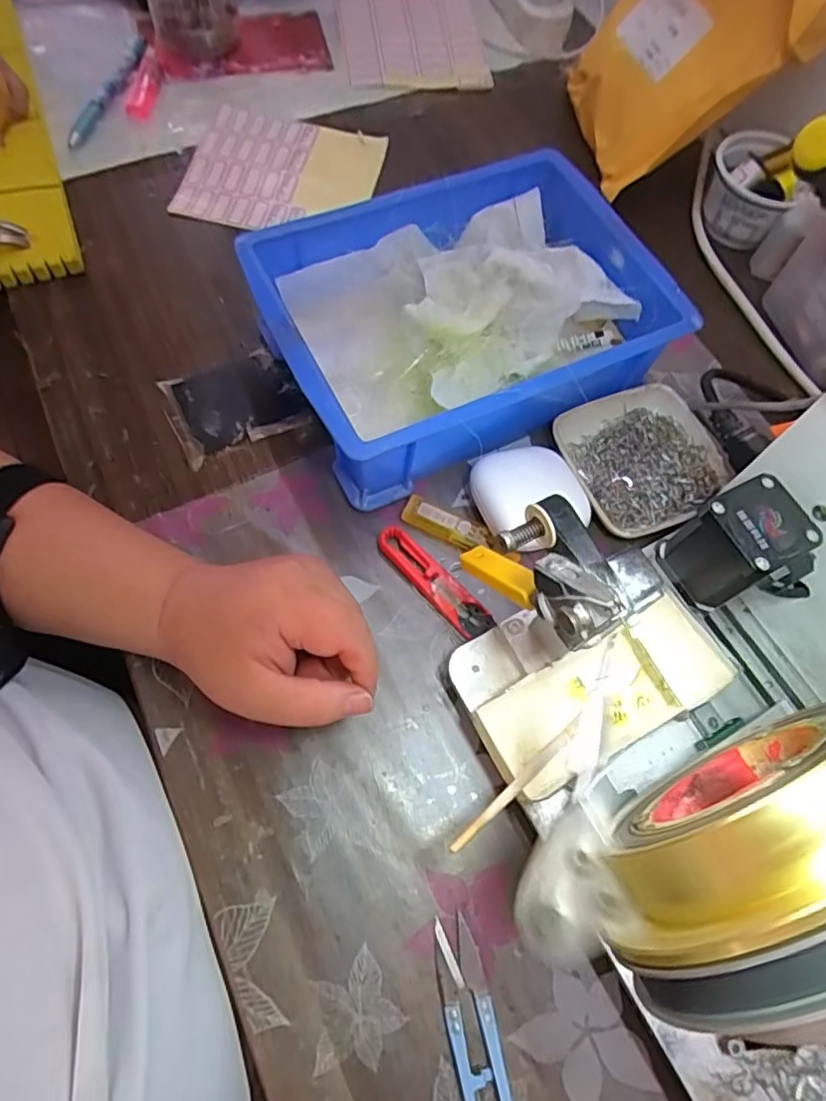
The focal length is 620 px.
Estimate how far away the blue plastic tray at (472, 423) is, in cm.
41.2
